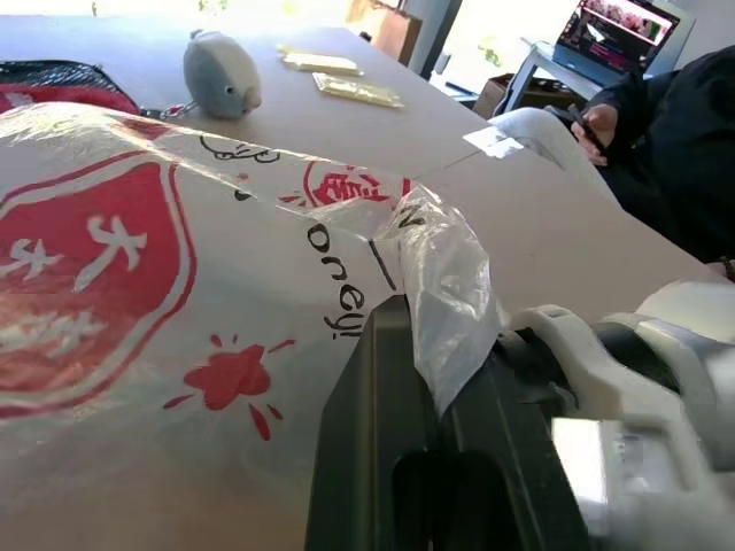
- Could you estimate how far the point at (476, 292) is from the camera, in m?
- about 0.079 m
- What's the 3D distance the point at (178, 315) to the point at (476, 292), in m?
- about 0.066 m
- Looking at this photo, would you say the point at (153, 346) is nearer to the camera than the point at (60, 61)?
- yes
- Distance, the point at (153, 346) to the point at (60, 61), in m?
- about 0.429 m
- In this photo, does the point at (463, 339) lie less than 0.03 m from the point the shot was taken from?
- no
- Distance of the point at (178, 315) from the lens, in m?
- about 0.101 m
- How far into the scene is the point at (160, 106), counting from the camera, in m?
- about 0.431 m
- Give me the depth of the point at (221, 398). (Unit: m)
- about 0.101 m
